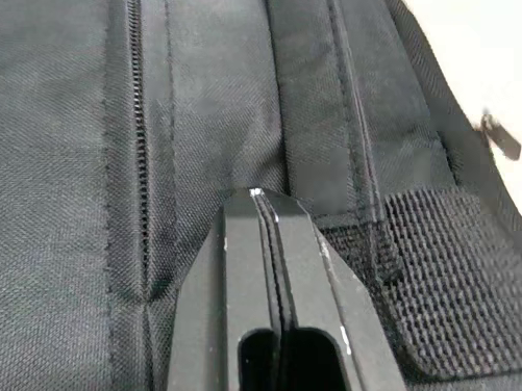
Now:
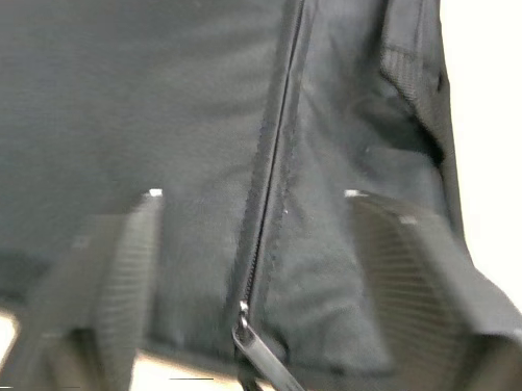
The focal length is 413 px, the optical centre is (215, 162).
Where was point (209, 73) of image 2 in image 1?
out of view
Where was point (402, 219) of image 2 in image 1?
on the gripper
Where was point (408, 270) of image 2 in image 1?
on the gripper
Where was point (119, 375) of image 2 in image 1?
on the gripper
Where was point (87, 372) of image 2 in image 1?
on the gripper
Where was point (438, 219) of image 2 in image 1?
on the gripper
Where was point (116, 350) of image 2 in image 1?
on the gripper
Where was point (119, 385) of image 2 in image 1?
on the gripper
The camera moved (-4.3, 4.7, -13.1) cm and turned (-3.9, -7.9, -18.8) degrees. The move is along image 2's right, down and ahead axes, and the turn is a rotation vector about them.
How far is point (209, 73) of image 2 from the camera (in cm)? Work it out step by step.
In image 1: out of view, so can't triangulate
Depth ≈ 23.1 cm
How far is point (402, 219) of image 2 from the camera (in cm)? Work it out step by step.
In image 1: it moves with the camera, so can't triangulate
Depth ≈ 7.6 cm
